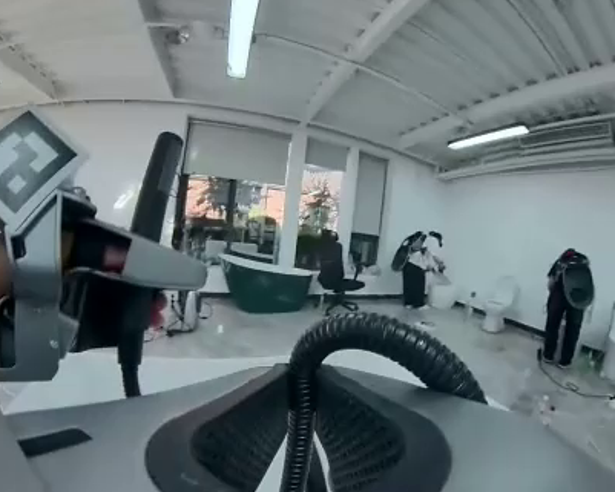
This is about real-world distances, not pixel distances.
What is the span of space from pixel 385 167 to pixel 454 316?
9.187 ft

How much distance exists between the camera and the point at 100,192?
8.035 feet

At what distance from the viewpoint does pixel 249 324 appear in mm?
2470

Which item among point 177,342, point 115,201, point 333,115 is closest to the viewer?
point 177,342

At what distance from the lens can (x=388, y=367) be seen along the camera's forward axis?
97.9cm

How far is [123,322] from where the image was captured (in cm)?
14.6

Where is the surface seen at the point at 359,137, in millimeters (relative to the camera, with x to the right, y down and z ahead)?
(833, -1742, 3476)

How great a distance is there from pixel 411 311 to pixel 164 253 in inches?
149.39

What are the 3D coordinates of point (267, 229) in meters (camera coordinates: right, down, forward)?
(-0.605, -0.258, 3.476)

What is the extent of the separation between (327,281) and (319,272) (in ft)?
0.556

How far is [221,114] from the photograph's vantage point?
2.946 meters

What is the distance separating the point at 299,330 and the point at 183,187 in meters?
2.505

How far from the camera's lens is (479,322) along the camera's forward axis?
2.988 meters

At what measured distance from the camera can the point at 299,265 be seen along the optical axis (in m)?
3.685

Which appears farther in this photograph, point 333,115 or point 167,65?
point 333,115

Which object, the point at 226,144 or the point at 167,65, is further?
the point at 226,144

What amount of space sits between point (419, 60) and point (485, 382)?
3011mm

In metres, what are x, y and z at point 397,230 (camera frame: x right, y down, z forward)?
(1.636, -0.283, 4.036)

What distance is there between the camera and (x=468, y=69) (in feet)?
5.585

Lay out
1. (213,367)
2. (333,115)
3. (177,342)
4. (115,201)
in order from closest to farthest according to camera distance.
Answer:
(213,367), (177,342), (115,201), (333,115)

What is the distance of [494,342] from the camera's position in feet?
7.493

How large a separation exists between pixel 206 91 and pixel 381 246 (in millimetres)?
3676

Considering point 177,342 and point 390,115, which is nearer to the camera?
point 177,342
